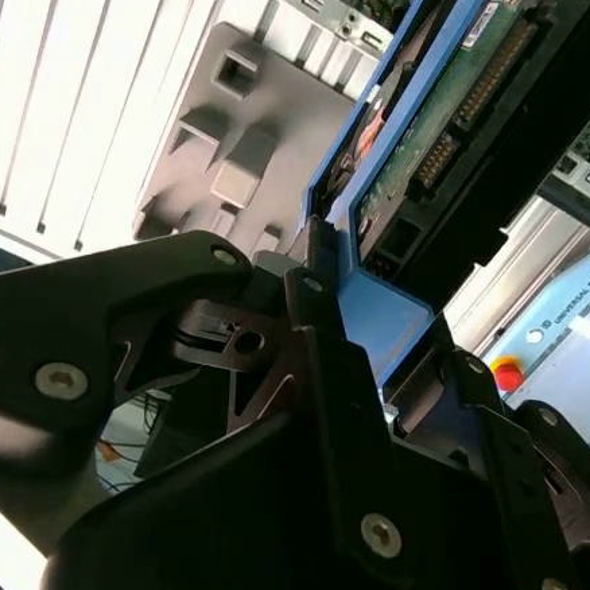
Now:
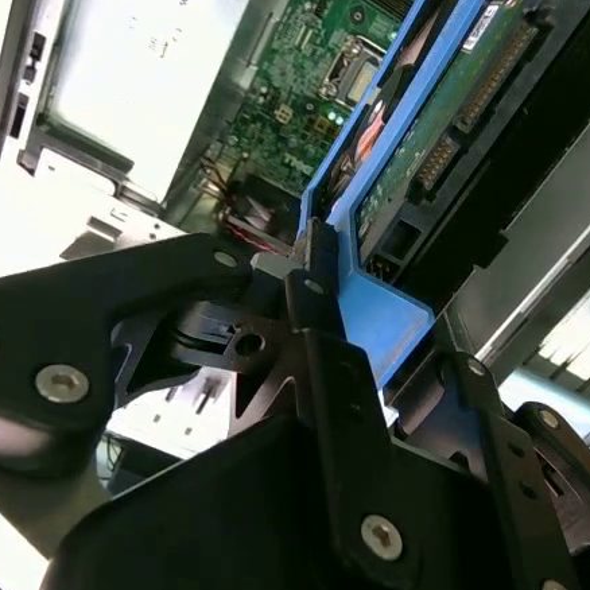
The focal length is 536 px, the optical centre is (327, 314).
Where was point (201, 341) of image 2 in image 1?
on the gripper
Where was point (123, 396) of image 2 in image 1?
on the gripper
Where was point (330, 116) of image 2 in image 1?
out of view
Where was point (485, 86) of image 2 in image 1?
moved
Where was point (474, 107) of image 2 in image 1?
moved
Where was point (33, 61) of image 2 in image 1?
out of view
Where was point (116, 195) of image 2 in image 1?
out of view
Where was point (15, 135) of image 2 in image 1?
out of view
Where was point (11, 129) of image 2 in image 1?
out of view
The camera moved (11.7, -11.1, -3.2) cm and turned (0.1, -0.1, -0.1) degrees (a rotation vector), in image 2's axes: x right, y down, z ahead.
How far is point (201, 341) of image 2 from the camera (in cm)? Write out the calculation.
Match in image 1: it moves with the camera, so can't triangulate
Estimated depth ≈ 10.7 cm
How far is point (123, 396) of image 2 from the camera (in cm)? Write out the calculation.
Match in image 1: it moves with the camera, so can't triangulate
Estimated depth ≈ 9.6 cm
